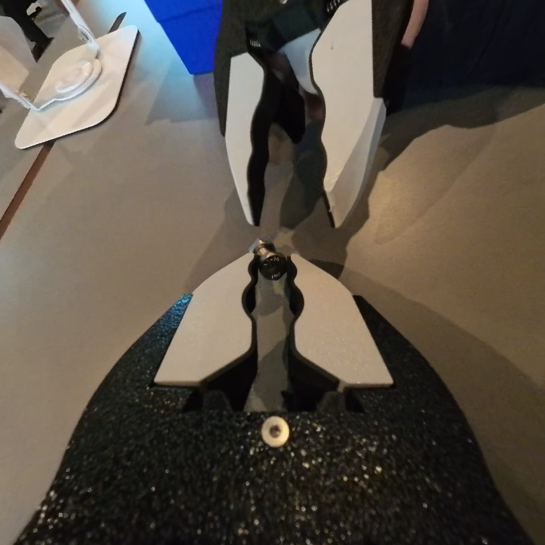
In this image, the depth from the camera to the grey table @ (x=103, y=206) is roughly 23 centimeters.
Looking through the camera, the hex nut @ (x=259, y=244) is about 14 centimeters away.
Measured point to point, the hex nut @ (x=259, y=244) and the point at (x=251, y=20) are 12 centimeters apart.
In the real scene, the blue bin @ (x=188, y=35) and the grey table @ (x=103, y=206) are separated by 20 centimeters, point to point.
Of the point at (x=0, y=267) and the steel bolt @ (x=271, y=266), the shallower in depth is the steel bolt @ (x=271, y=266).
